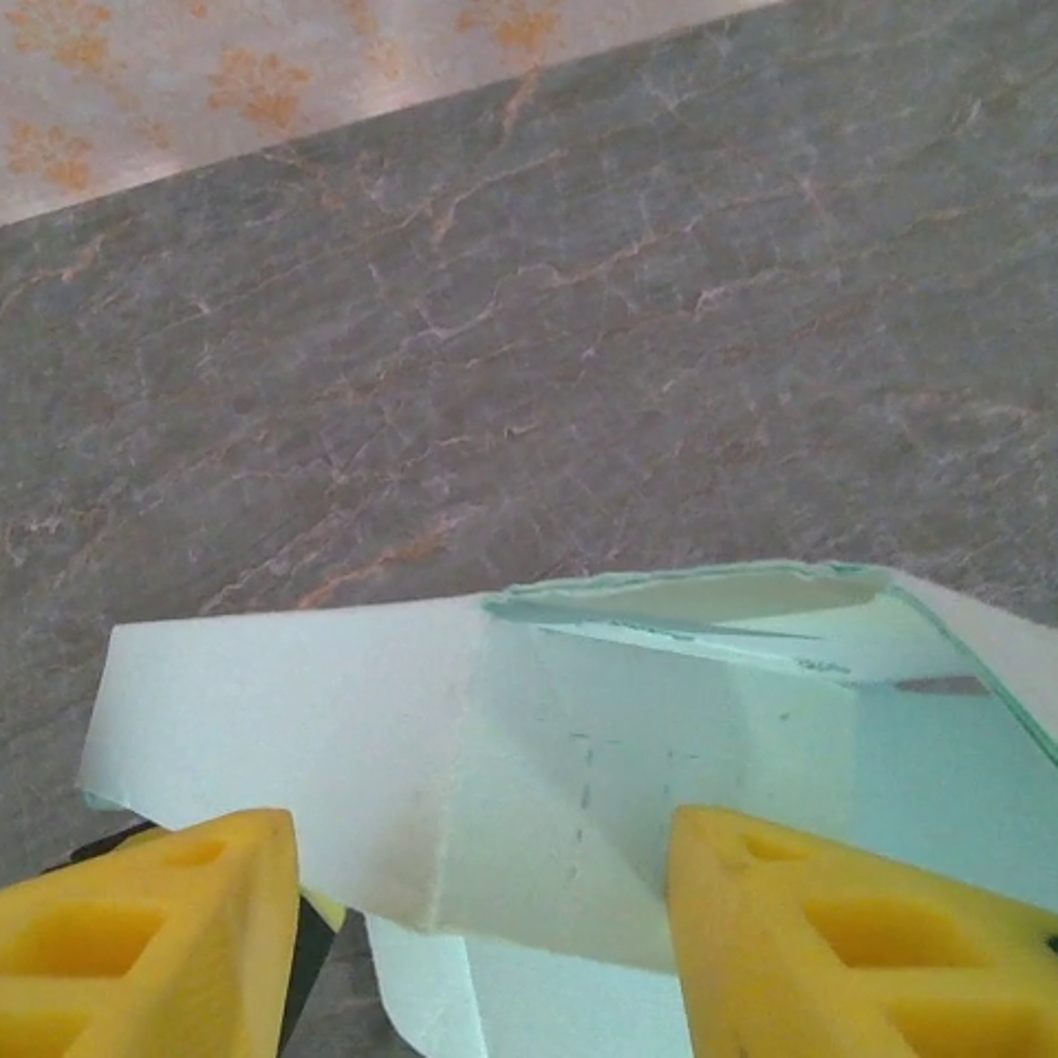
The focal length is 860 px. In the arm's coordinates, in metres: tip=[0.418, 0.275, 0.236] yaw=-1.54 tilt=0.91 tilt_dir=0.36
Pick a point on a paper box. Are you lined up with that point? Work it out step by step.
Paper box: pixel (646, 730)
Going straight down, the gripper lands at: (505, 848)
Offset right in the picture ≈ 0.013 m
Offset up in the picture ≈ 0.015 m
Picture right, in the arm's axes = (cos(yaw), sin(yaw)) = (cos(-1.54), sin(-1.54)) = (0.031, -1.000)
Picture up, in the arm's axes = (-sin(yaw), cos(yaw)) = (1.000, 0.031)
Move = offset right × picture right + offset up × picture up = 0.013 × (0.031, -1.000) + 0.015 × (1.000, 0.031) = (0.015, -0.013) m
Goal = tip + move = (0.418, 0.275) + (0.015, -0.013) = (0.433, 0.262) m
Distance to move = √(0.015² + (-0.013)²) = 0.01985 m
Lined up (within 0.02 m)? 0.01985 < 0.02, so yes
